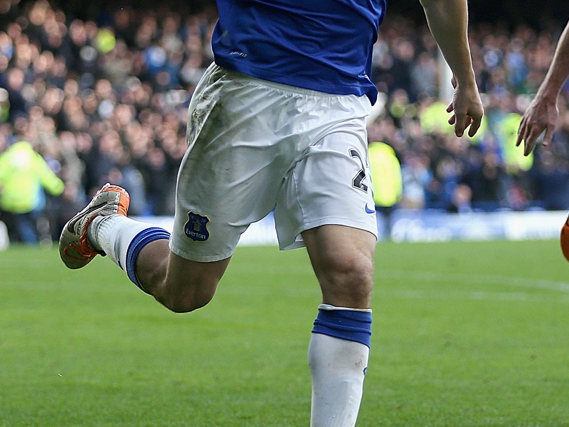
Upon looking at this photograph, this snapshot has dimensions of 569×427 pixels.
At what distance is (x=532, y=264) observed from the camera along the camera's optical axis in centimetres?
1607

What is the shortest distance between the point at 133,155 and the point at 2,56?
3.58 m

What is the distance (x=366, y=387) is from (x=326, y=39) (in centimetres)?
306

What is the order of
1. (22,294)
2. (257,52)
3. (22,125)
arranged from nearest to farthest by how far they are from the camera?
(257,52)
(22,294)
(22,125)

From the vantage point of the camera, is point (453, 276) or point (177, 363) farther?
point (453, 276)

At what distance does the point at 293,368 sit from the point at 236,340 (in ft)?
4.75

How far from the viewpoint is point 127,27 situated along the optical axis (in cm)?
2872

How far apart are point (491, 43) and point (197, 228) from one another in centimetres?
2742

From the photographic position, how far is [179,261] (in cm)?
472

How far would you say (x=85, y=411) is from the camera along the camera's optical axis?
6.51m

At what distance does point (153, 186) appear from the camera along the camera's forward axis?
78.0ft

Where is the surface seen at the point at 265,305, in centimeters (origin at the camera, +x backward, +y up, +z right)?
(-1192, -70, -14)

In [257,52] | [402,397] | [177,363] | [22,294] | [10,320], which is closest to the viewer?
[257,52]

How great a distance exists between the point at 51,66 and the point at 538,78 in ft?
34.0

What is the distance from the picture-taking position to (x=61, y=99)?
24.4 metres

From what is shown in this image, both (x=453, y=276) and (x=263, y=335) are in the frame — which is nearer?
(x=263, y=335)

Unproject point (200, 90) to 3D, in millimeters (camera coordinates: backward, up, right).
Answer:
(-4620, 365, -250)

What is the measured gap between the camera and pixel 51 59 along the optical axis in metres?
25.9

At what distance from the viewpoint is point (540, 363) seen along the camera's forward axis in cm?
812

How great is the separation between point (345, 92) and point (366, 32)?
21 cm

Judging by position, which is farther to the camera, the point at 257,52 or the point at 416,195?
the point at 416,195

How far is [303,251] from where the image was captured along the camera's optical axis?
756 inches

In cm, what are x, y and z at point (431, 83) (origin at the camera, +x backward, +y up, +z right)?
(-2943, 246, 279)
